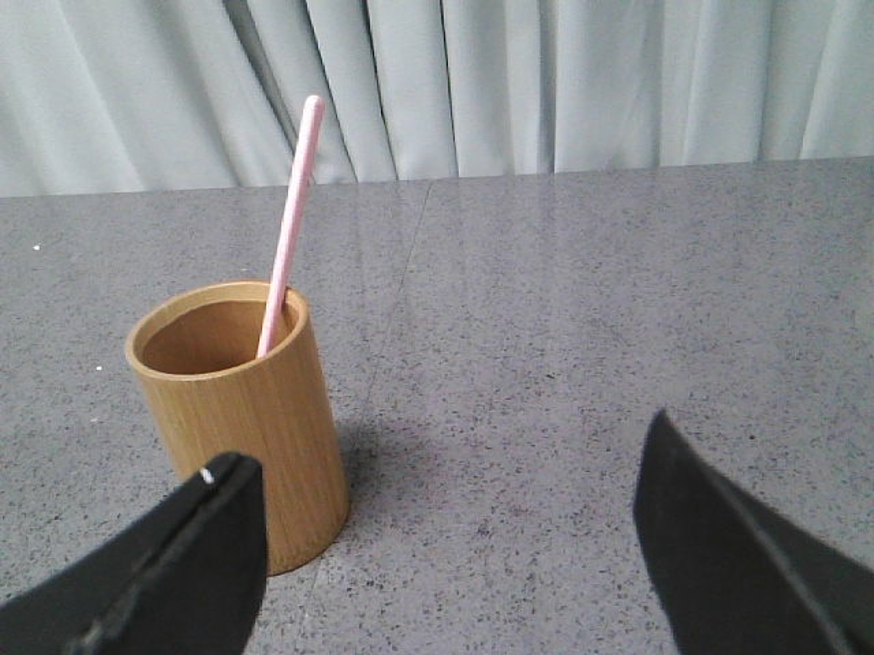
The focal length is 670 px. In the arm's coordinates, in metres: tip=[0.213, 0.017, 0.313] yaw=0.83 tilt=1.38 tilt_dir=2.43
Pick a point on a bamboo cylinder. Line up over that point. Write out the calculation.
Bamboo cylinder: at (247, 416)
Where the gripper would land: below the picture
Gap right in the picture ≈ -0.096 m
Gap up in the picture ≈ 0.141 m
Picture right, in the arm's axes = (cos(yaw), sin(yaw)) = (cos(0.83), sin(0.83)) = (0.675, 0.738)
Picture up, in the arm's axes = (-sin(yaw), cos(yaw)) = (-0.738, 0.675)
Move = gap right × picture right + gap up × picture up = -0.096 × (0.675, 0.738) + 0.141 × (-0.738, 0.675) = (-0.169, 0.024) m
New position = tip + move = (0.213, 0.017) + (-0.169, 0.024) = (0.044, 0.041) m
Length of the move = √((-0.169)² + 0.024²) = 0.171 m
Lined up already (within 0.02 m)? 0.171 ≥ 0.02, so no
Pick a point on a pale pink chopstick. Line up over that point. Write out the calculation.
Pale pink chopstick: at (290, 220)
Where the gripper would land: below the picture
Gap right in the picture ≈ -0.078 m
Gap up in the picture ≈ 0.216 m
Picture right, in the arm's axes = (cos(yaw), sin(yaw)) = (cos(0.83), sin(0.83)) = (0.675, 0.738)
Picture up, in the arm's axes = (-sin(yaw), cos(yaw)) = (-0.738, 0.675)
Move = gap right × picture right + gap up × picture up = -0.078 × (0.675, 0.738) + 0.216 × (-0.738, 0.675) = (-0.212, 0.088) m
New position = tip + move = (0.213, 0.017) + (-0.212, 0.088) = (0.001, 0.105) m
Length of the move = √((-0.212)² + 0.088²) = 0.230 m
Lined up already (within 0.02 m)? 0.230 ≥ 0.02, so no
